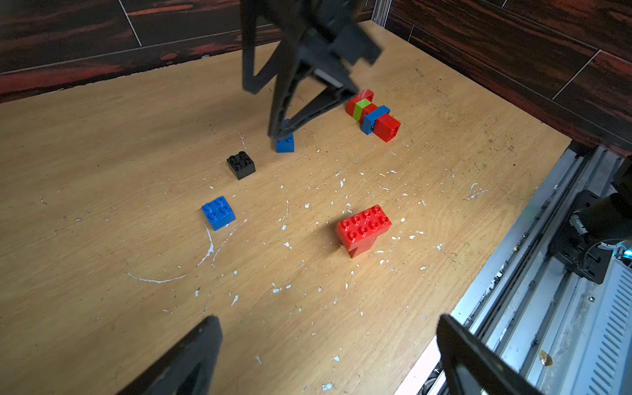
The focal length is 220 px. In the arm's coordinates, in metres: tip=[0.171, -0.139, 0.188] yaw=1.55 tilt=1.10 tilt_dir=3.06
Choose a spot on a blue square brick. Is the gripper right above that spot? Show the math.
Blue square brick: pixel (218, 211)
Going straight down, the gripper lands at: (302, 353)
Error right in the picture ≈ -0.123 m
Error up in the picture ≈ 0.150 m
Picture right, in the arm's axes = (cos(yaw), sin(yaw)) = (cos(1.55), sin(1.55)) = (0.021, 1.000)
Picture up, in the arm's axes = (-sin(yaw), cos(yaw)) = (-1.000, 0.021)
Move = error right × picture right + error up × picture up = -0.123 × (0.021, 1.000) + 0.150 × (-1.000, 0.021) = (-0.153, -0.120) m
Target = tip + move = (0.171, -0.139) + (-0.153, -0.120) = (0.018, -0.259) m
Distance to move = √((-0.153)² + (-0.120)²) = 0.194 m
Lined up (within 0.02 m)? 0.194 ≥ 0.02, so no
